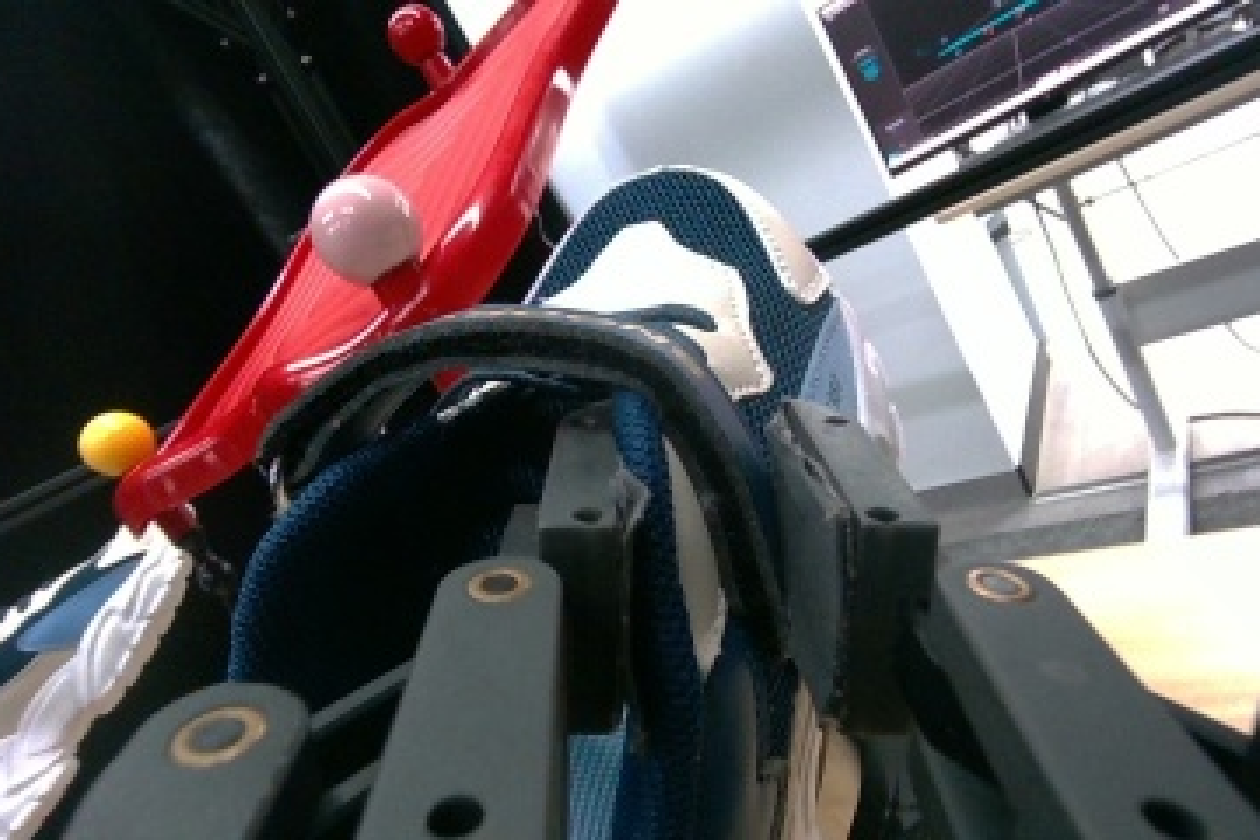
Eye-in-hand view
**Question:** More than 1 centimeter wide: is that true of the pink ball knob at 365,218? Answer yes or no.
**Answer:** Yes

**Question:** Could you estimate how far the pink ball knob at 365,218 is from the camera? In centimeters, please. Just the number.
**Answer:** 20.7

